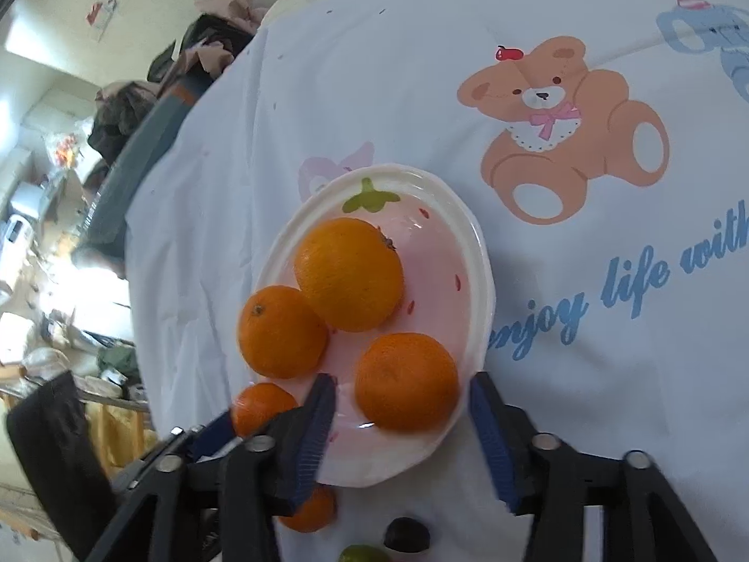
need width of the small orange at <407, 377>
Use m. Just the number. 0.040
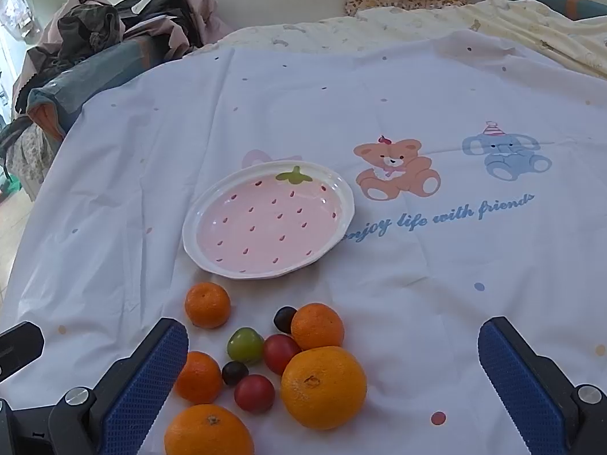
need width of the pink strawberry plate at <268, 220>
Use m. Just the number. 0.200
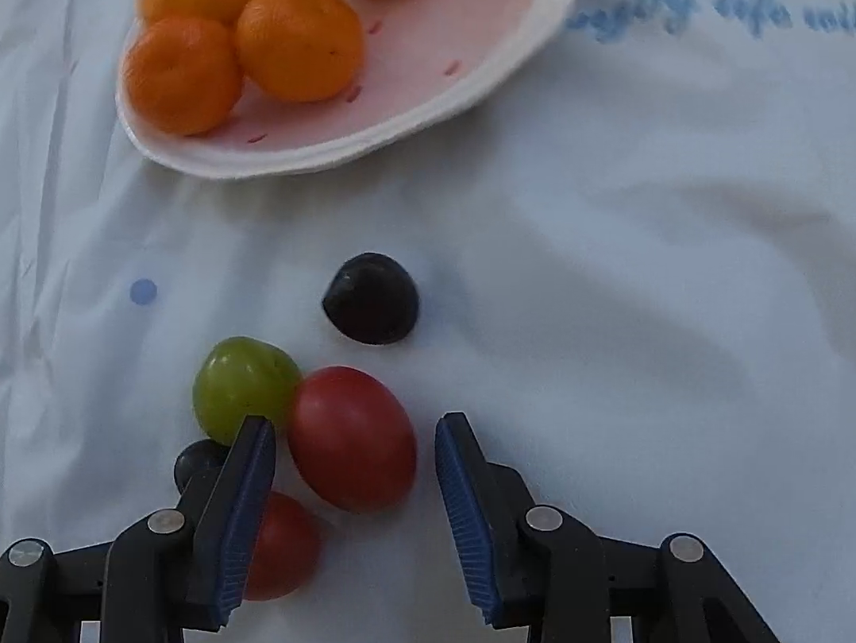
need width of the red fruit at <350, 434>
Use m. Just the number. 0.030
